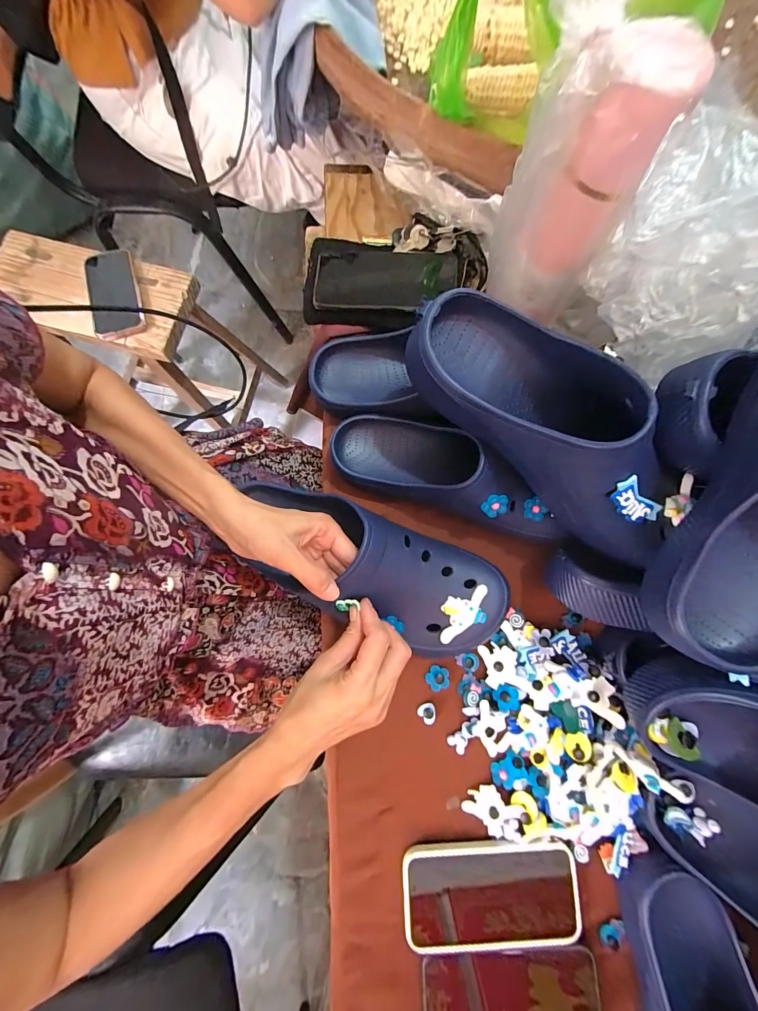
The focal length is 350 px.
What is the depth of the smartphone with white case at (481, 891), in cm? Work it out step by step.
Endpoints: (403, 902), (579, 891)
Physical size ~ 17.0 cm
Size in the image = sqrt((579 - 403)**2 + (902 - 891)**2) = 176 px
Depth = focal length * physical size / size in the image = 350 * 17.0 / 176 = 33.8 cm
